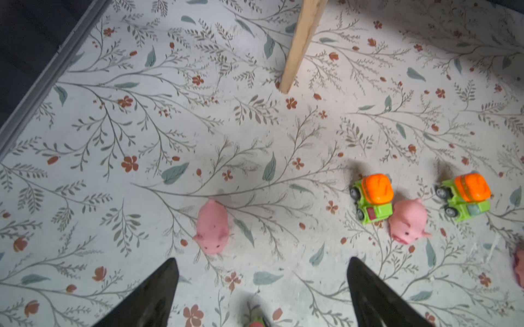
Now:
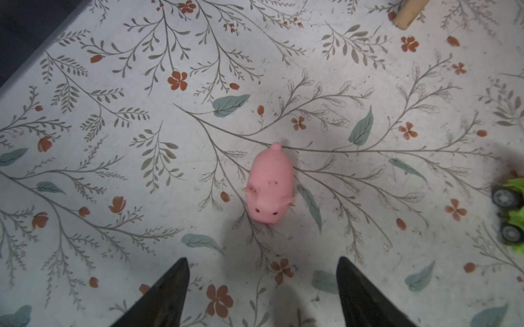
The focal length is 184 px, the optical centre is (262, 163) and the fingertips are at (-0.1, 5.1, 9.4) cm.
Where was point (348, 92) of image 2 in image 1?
[257, 145]
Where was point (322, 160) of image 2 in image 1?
[247, 198]
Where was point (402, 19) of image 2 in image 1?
[284, 86]
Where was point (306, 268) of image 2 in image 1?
[248, 273]
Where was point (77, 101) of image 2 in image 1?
[42, 200]
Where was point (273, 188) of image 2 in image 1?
[213, 230]
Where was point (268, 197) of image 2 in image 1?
[210, 237]
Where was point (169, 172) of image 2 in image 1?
[137, 237]
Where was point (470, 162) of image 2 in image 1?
[336, 175]
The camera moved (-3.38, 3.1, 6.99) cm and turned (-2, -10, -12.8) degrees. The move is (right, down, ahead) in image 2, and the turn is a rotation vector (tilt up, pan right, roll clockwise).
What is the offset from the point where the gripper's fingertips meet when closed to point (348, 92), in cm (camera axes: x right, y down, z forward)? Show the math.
In image 1: (257, 145)
Lens distortion: small
Without the rotation = (257, 145) rotated by (2, 10, 12.8) degrees = (294, 141)
Shift in x = 294 - 348 = -54 px
Pixels from centre = 294 - 262 = 32 px
Depth = (focal length · move right - pixels from centre · move ahead) / shift = (184 · (-3.38) - 32 · 6.99) / (-54) = (-621.92 - 223.68) / (-54) = -845.6 / (-54) = 15.7 cm
Right of the camera ≈ 7.3 cm
Down from the camera ≈ -5.7 cm
Offset = (right, down, depth) - fingertips = (7.3, -5.7, 15.7) - (-0.1, 5.1, 9.4) = (7.4, -10.8, 6.3) cm
If I closed now, would that point be between the fingertips? no
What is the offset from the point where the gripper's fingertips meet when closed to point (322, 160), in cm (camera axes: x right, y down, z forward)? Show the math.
In image 1: (247, 198)
Lens distortion: small
Without the rotation = (247, 198) rotated by (2, 10, 12.8) degrees = (272, 191)
Shift in x = 272 - 322 = -50 px
Pixels from centre = 272 - 262 = 10 px
Depth = (focal length · move right - pixels from centre · move ahead) / shift = (184 · (-3.38) - 10 · 6.99) / (-50) = (-621.92 - 69.9) / (-50) = -691.82 / (-50) = 13.8 cm
Right of the camera = (x - centre x) · depth / focal length = (322 - 262) · 13.8 / 184 = 4.5 cm
Down from the camera = (y - centre y) · depth / focal length = (160 - 163) · 13.8 / 184 = -0.2 cm
Offset = (right, down, depth) - fingertips = (4.5, -0.2, 13.8) - (-0.1, 5.1, 9.4) = (4.6, -5.3, 4.4) cm
If I closed now, would that point be between the fingertips? no
